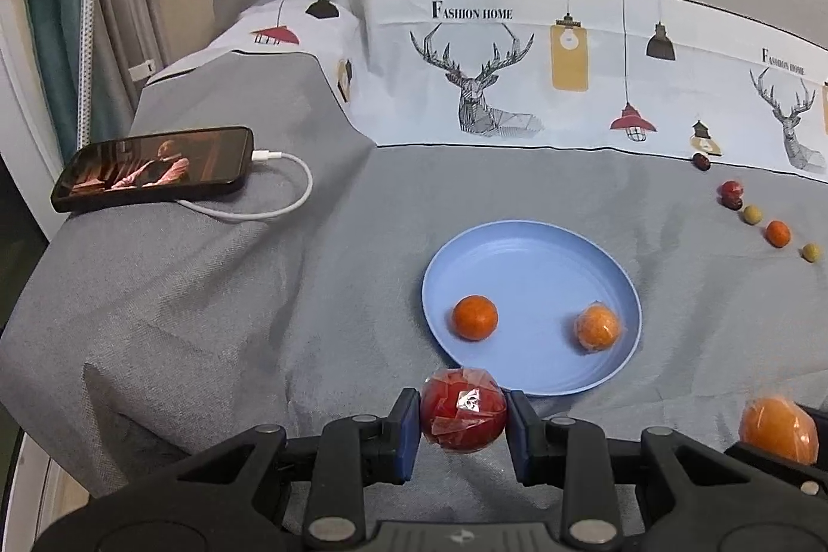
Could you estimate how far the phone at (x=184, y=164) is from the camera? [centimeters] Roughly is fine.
~27 cm

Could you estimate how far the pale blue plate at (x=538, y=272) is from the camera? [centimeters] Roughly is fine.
~44 cm

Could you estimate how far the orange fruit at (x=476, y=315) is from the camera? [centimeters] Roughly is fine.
~37 cm

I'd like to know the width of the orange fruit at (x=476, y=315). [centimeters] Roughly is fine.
~4 cm

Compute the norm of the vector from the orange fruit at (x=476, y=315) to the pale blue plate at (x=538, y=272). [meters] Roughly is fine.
~0.10 m

